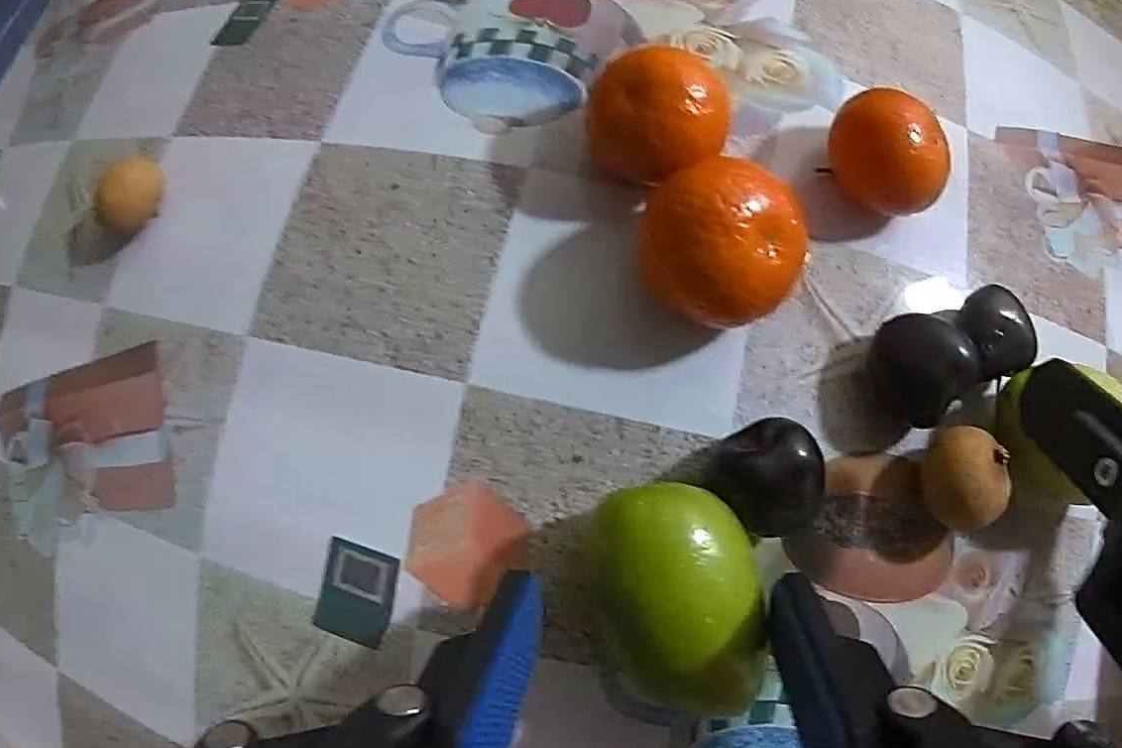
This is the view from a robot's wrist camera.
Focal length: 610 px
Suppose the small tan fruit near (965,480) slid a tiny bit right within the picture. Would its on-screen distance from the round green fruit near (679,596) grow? Yes
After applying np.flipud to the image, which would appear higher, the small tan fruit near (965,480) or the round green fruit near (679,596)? The round green fruit
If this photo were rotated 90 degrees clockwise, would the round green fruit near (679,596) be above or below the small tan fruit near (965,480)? Above
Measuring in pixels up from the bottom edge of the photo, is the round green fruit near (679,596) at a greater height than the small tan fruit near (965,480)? No
